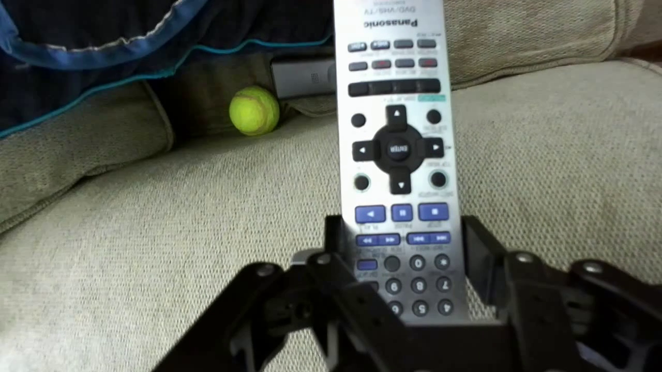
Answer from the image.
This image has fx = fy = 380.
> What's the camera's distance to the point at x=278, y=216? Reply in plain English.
From the lens, the point at x=278, y=216 is about 0.282 metres away.
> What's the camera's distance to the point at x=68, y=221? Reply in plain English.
From the lens, the point at x=68, y=221 is about 0.359 metres away.
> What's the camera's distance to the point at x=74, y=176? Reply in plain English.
From the lens, the point at x=74, y=176 is about 0.390 metres away.
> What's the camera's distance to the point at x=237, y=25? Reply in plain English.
From the lens, the point at x=237, y=25 is about 0.330 metres away.
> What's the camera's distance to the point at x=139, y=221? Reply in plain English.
From the lens, the point at x=139, y=221 is about 0.326 metres away.
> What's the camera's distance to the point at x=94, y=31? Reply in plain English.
From the lens, the point at x=94, y=31 is about 0.266 metres away.
